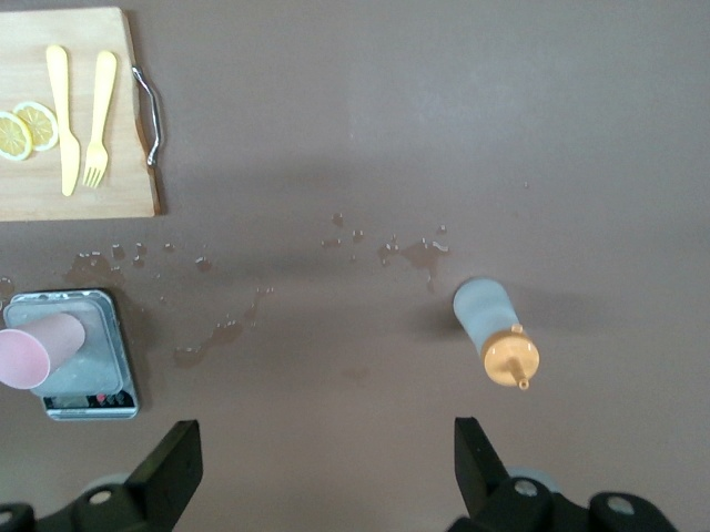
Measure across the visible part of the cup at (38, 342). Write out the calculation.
True size ≈ 6.6 cm
Edge pixels: (32, 322), (48, 375)
Size in the image = √((48 - 32)² + (375 - 322)²) = 55 px
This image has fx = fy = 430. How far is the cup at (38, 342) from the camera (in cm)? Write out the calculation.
Depth = focal length × true size / size in the image = 430 × 6.6 / 55 = 51.6 cm
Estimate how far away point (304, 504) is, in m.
0.693
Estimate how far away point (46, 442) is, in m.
0.691
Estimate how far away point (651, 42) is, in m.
0.469
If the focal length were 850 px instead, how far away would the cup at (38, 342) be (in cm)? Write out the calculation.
Depth = focal length × true size / size in the image = 850 × 6.6 / 55 = 102.0 cm
